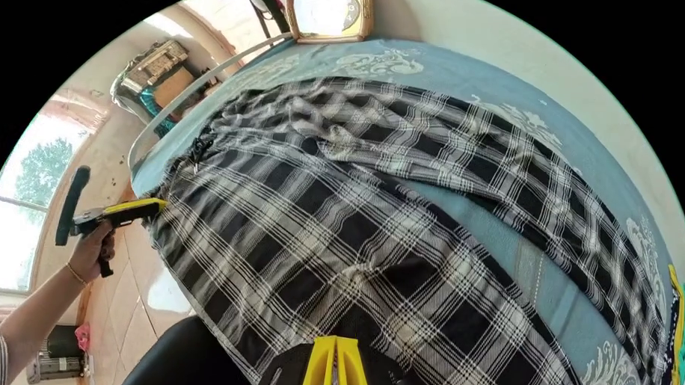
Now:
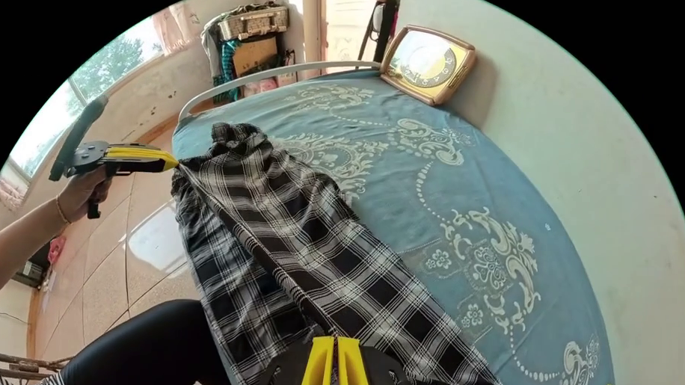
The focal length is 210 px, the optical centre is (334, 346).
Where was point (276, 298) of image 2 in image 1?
[274, 268]
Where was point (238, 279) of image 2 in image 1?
[226, 267]
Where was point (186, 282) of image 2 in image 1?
hidden
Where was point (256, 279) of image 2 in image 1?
[246, 259]
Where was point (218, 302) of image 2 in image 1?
[212, 303]
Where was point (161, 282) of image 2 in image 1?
hidden
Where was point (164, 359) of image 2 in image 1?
out of view
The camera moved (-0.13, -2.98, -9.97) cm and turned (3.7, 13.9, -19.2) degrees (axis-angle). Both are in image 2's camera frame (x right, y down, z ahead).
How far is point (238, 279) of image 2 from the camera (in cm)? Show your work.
Match in image 1: (226, 267)
Lens distortion: too large to triangulate
Depth ≈ 31.7 cm
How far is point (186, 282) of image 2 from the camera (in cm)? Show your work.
Match in image 1: hidden, so can't triangulate
Depth ≈ 91.6 cm
